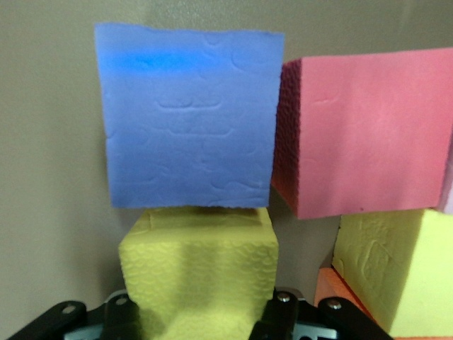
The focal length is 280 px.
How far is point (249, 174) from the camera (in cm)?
10.0
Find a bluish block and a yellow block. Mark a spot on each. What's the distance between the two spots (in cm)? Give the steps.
Bluish block: at (191, 95), depth ≈ 9.1 cm
Yellow block: at (199, 265), depth ≈ 10.4 cm
Offset across the image ≈ 6.1 cm
Depth offset = 10.4 − 9.1 = 1.3 cm
Total distance = √(offset across the image² + depth offset²) = √(6.1² + 1.3²) = 6.2 cm
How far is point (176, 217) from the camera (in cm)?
12.1
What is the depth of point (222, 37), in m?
0.085
